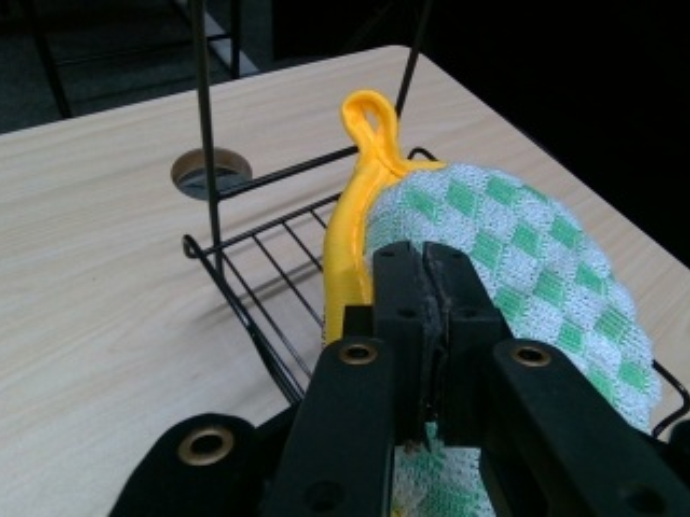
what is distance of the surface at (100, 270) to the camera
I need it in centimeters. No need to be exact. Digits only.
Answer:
25
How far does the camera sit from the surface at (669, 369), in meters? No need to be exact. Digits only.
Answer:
0.27
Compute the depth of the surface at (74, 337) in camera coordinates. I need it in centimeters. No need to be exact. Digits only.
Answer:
23
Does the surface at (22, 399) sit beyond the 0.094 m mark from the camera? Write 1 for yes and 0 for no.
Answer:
1
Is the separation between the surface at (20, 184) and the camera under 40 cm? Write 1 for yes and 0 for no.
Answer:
1
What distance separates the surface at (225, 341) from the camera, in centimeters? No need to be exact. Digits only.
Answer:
24
